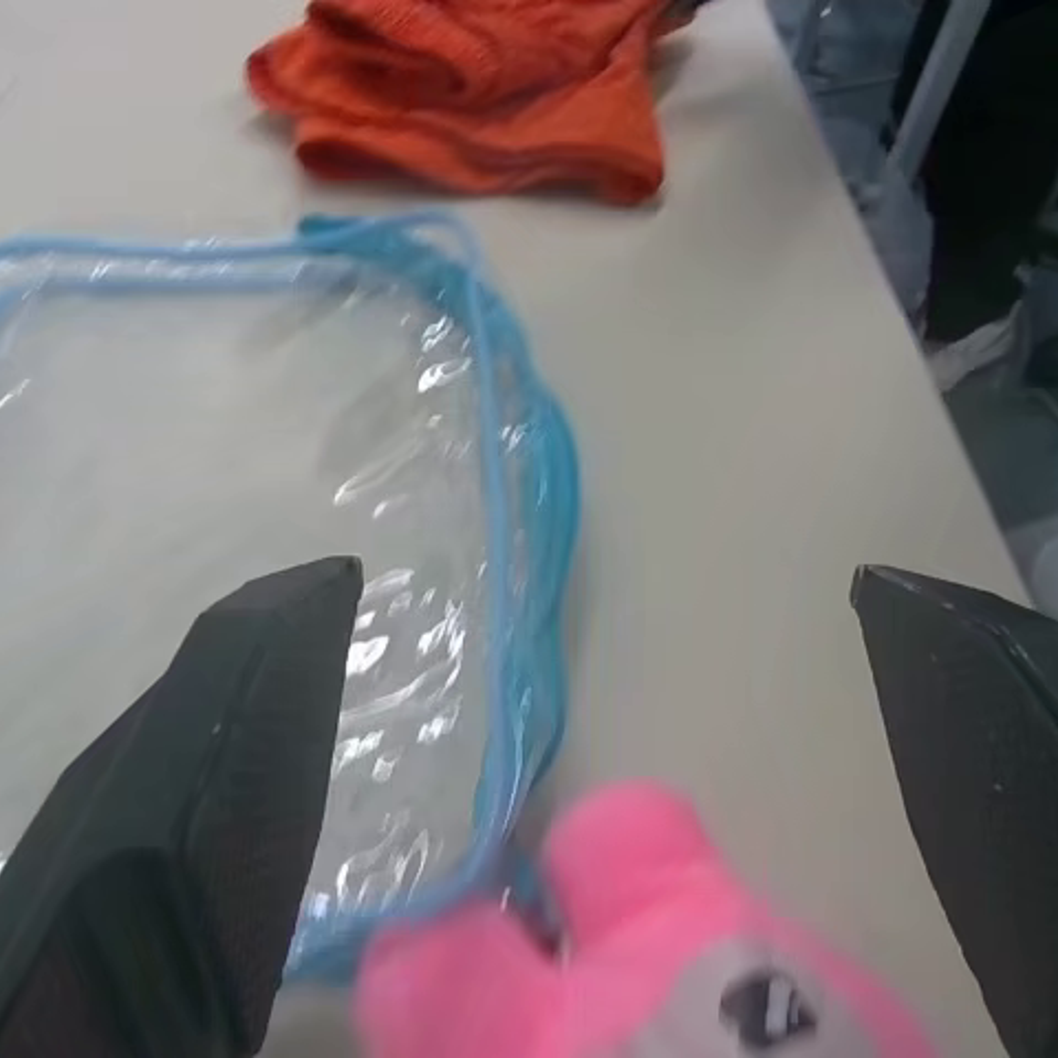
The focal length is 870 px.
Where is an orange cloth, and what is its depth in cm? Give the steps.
Location: (479, 98)
Edges: (261, 102), (653, 102)
Apparent span = 653 - 261 = 392 px
True span: about 18.9 cm
Depth = focal length * true span / apparent span = 870 * 18.9 / 392 = 41.9 cm
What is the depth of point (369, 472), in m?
0.28
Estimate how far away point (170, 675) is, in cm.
7.0
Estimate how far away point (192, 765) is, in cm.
6.2
